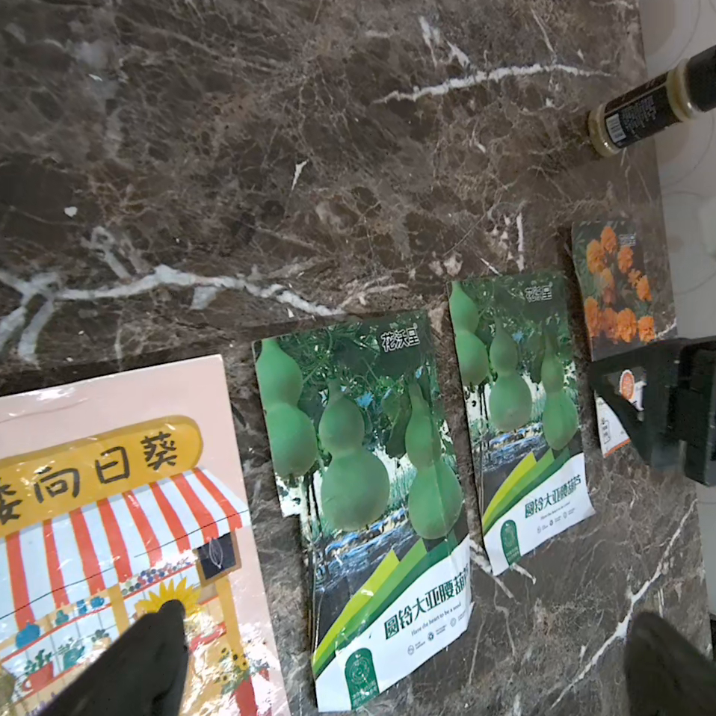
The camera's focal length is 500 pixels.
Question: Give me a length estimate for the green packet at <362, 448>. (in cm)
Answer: Approximately 17.5 cm.

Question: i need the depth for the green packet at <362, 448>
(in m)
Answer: The depth is 0.257 m.

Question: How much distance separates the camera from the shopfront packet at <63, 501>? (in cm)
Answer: It's about 17.9 cm away.

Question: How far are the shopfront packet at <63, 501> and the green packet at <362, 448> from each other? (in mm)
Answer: Around 128 mm.

